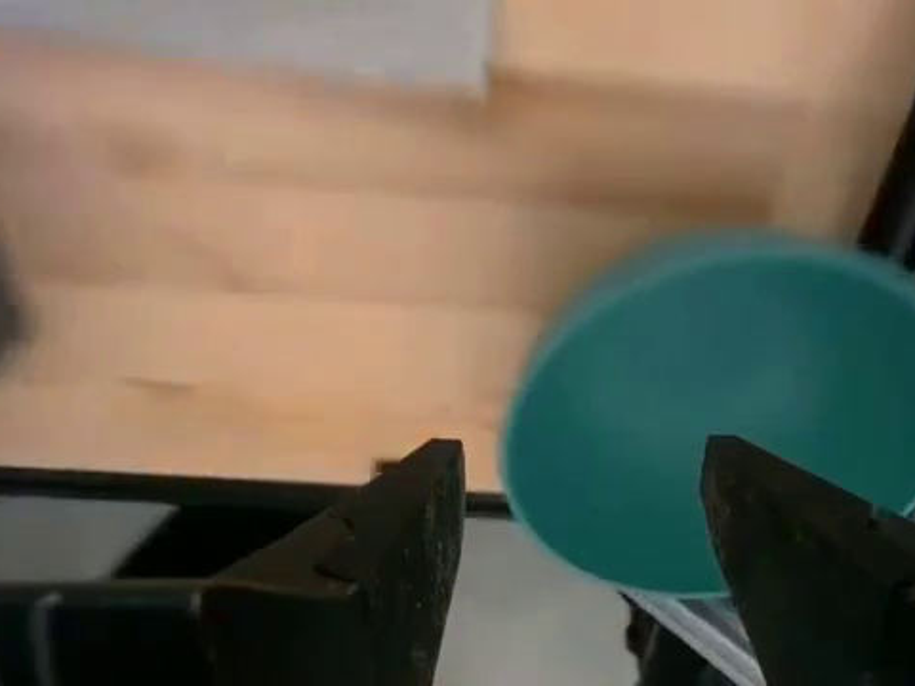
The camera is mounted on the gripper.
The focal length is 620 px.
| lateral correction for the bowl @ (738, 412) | right: 7.3 cm |
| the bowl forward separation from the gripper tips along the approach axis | 13.1 cm |
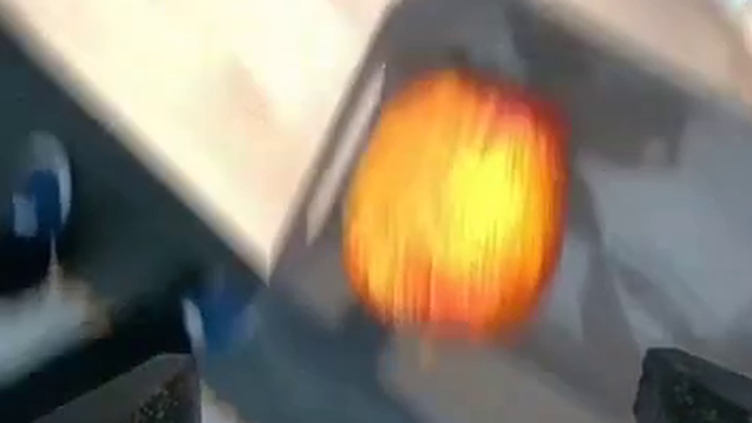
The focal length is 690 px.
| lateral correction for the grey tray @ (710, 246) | right: 12.0 cm |
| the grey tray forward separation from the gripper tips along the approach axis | 14.6 cm |
